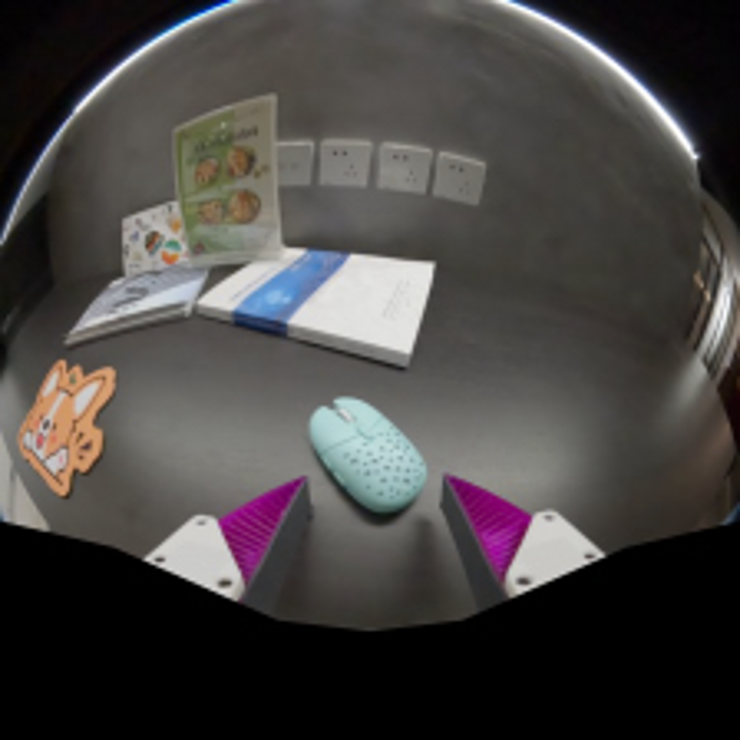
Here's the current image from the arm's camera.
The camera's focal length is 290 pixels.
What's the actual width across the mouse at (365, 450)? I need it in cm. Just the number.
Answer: 5.9
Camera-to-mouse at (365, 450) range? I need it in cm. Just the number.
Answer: 19.7
